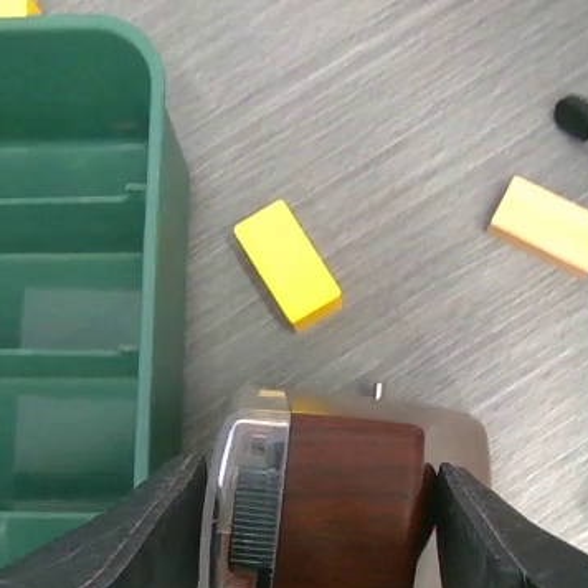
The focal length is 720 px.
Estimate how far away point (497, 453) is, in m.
0.321
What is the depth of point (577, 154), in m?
0.336
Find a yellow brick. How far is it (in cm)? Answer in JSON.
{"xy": [283, 255], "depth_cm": 30.9}
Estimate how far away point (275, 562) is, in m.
0.138
